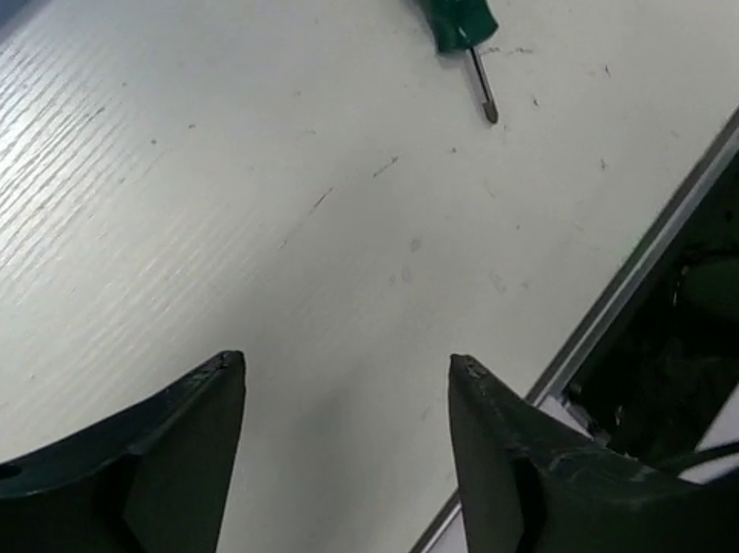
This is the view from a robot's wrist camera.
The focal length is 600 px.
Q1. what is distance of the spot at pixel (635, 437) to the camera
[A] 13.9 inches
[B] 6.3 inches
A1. [A]

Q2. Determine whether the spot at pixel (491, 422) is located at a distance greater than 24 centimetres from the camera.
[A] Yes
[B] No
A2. [B]

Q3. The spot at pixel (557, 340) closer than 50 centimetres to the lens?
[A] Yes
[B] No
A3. [A]

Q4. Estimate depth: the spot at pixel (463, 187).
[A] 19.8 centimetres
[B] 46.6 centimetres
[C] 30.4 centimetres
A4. [C]

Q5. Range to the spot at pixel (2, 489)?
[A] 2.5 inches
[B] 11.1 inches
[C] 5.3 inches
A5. [A]

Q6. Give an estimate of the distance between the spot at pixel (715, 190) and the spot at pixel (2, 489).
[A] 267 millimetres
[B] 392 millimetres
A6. [B]

